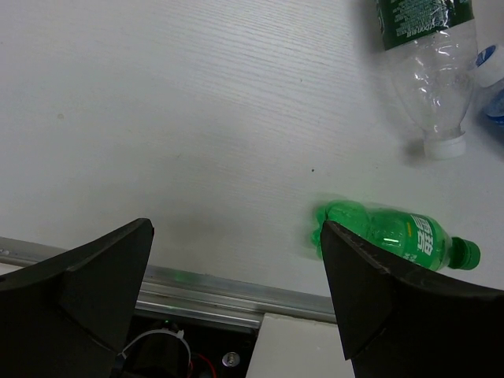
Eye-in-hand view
Question: Please report the left/right offset of the blue label @ column 487, row 53 from the gripper. Use metres.
Answer: right: 0.207m

Question: Test item: indicate whether the green bottle @ column 413, row 236 is located left or right of the gripper.
Answer: right

Question: Compute the distance along the gripper's forward axis from the finger tips to the blue label @ column 487, row 53. Use metres.
Answer: roughly 0.174m

Question: How far does the TCP still need to travel forward to reach the level of the green bottle @ column 413, row 236? Use metres.
Answer: roughly 0.058m

